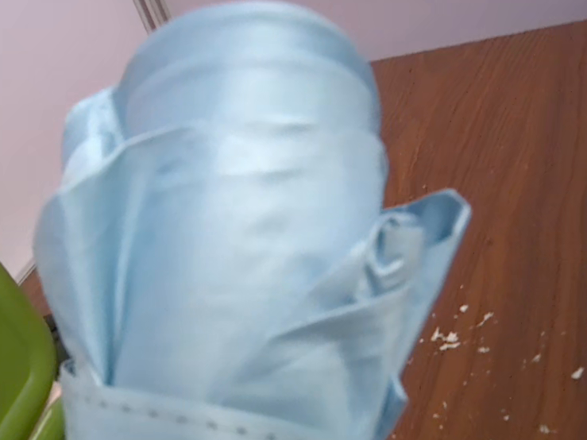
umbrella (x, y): (228, 353)
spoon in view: 0
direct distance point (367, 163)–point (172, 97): 28 millimeters
